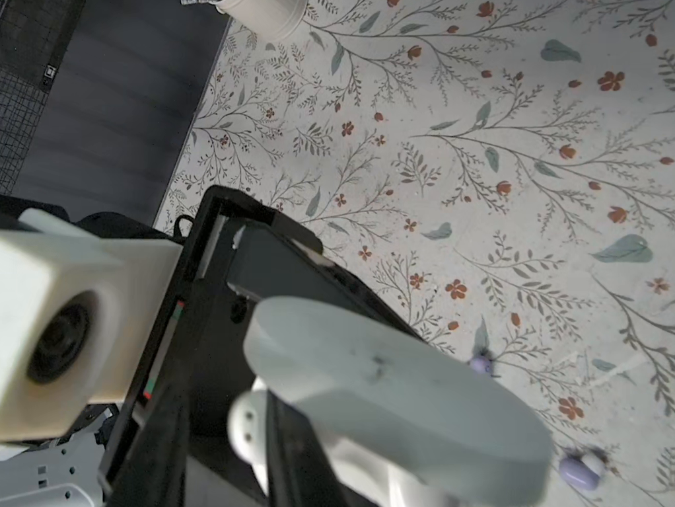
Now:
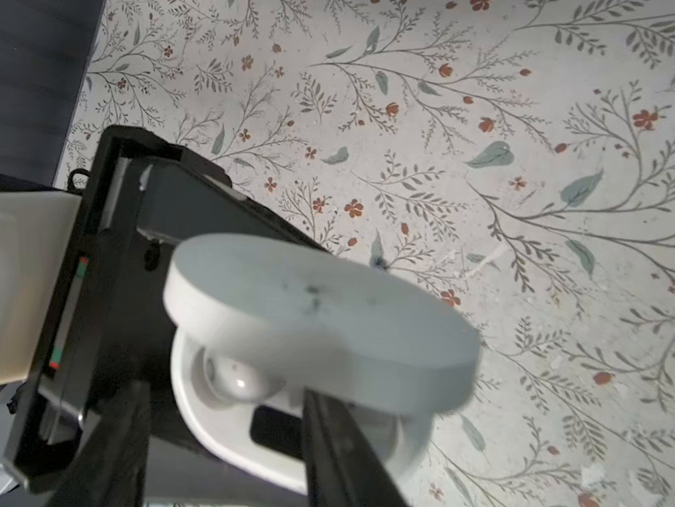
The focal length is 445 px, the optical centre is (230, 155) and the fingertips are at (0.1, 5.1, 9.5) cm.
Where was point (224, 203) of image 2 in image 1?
[307, 270]
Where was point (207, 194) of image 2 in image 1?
[292, 259]
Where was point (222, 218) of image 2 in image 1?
[303, 283]
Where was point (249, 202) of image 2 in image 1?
[335, 270]
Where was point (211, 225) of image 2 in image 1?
[292, 289]
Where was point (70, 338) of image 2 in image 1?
[162, 372]
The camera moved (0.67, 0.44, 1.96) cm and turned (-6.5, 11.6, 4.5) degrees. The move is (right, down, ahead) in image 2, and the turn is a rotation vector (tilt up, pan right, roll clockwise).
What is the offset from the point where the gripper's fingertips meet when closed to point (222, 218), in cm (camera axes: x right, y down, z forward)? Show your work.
Same point in image 1: (303, 283)
Lens distortion: small
Without the rotation = (303, 283) rotated by (6.5, -11.6, -4.5) degrees = (219, 226)
Shift in y = 226 - 218 = 8 px, too small to triangulate
Depth: about 12.0 cm
Right of the camera = (x - centre x) * depth / focal length = (222 - 230) * 12.0 / 445 = -0.2 cm
Down from the camera = (y - centre y) * depth / focal length = (218 - 155) * 12.0 / 445 = 1.7 cm
From the fingertips = (right, down, depth) - fingertips = (-0.2, 1.7, 12.0) - (0.1, 5.1, 9.5) = (-0.3, -3.4, 2.5) cm
Is that point where the fingertips would close? no
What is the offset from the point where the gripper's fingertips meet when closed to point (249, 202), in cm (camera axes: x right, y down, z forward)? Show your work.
Same point in image 1: (335, 270)
Lens distortion: small
Without the rotation = (335, 270) rotated by (6.5, -11.6, -4.5) degrees = (248, 210)
Shift in y = 210 - 202 = 8 px, too small to triangulate
Depth: about 12.6 cm
Right of the camera = (x - centre x) * depth / focal length = (249 - 230) * 12.6 / 445 = 0.5 cm
Down from the camera = (y - centre y) * depth / focal length = (202 - 155) * 12.6 / 445 = 1.3 cm
From the fingertips = (right, down, depth) - fingertips = (0.5, 1.3, 12.6) - (0.1, 5.1, 9.5) = (0.4, -3.8, 3.1) cm
Is that point where the fingertips would close? no
